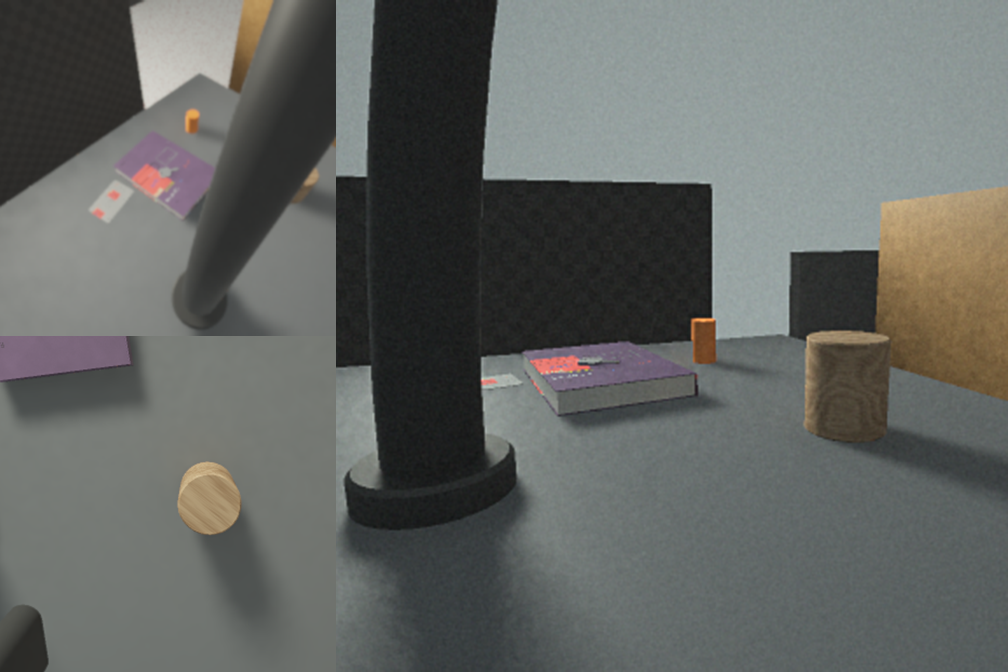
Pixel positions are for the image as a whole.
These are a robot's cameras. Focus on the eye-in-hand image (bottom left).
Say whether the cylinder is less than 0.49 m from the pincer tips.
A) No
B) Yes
B
